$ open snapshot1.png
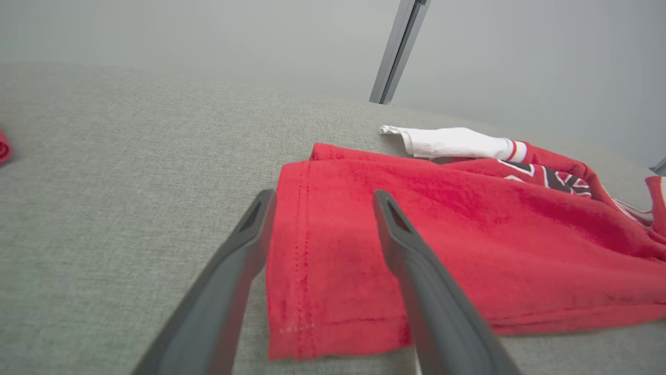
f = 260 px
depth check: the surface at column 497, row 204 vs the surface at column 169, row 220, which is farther surface at column 497, row 204
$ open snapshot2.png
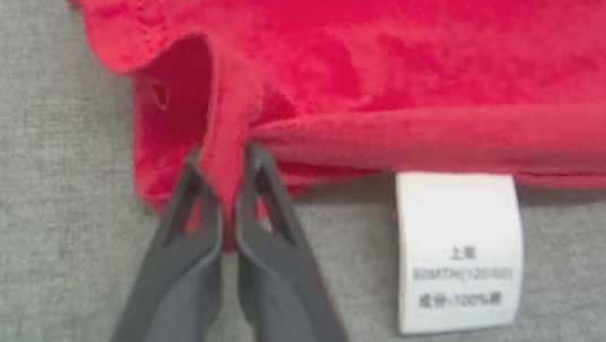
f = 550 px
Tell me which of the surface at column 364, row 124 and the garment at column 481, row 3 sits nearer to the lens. surface at column 364, row 124
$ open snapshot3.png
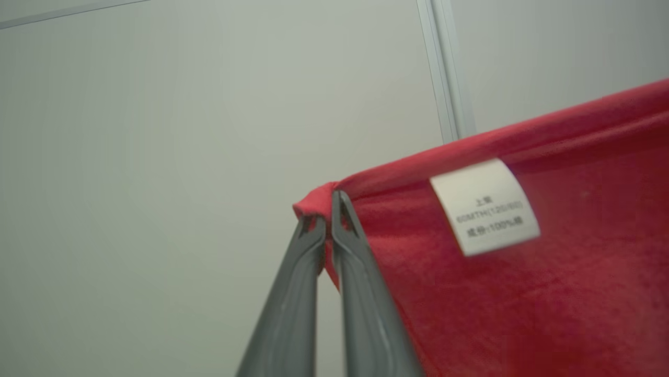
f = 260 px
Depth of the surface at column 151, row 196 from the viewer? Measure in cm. 48.5
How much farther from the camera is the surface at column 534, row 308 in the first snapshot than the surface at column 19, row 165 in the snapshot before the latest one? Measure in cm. 2.4
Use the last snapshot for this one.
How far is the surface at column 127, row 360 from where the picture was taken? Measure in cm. 45.9
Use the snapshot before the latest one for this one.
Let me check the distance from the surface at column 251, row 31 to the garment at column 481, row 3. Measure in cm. 6.4
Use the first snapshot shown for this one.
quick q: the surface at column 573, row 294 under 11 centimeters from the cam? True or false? False.
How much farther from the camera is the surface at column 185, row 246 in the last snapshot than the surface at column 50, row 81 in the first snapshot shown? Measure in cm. 22.4
